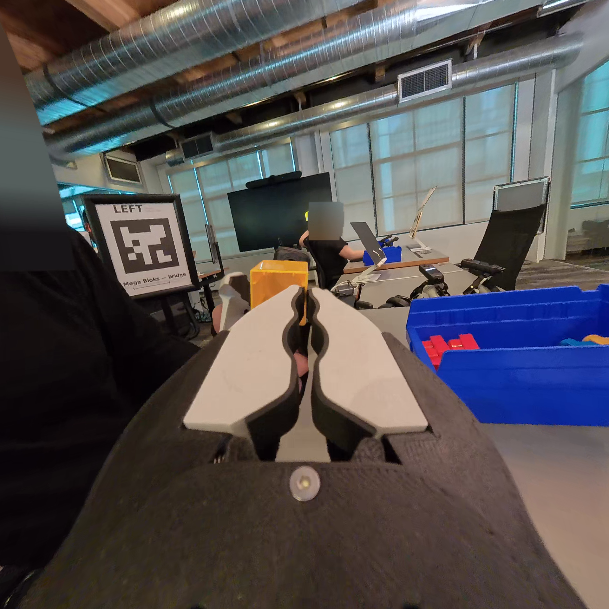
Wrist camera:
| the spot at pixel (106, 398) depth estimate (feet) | 1.0 |
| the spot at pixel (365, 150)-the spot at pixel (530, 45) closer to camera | spot at pixel (530, 45) |
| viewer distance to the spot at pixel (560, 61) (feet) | 10.9 |
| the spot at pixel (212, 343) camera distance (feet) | 0.3 |
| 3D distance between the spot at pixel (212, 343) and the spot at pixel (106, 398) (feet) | 1.0 |
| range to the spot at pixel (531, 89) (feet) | 12.8 |
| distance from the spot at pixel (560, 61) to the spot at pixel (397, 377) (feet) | 18.5 |
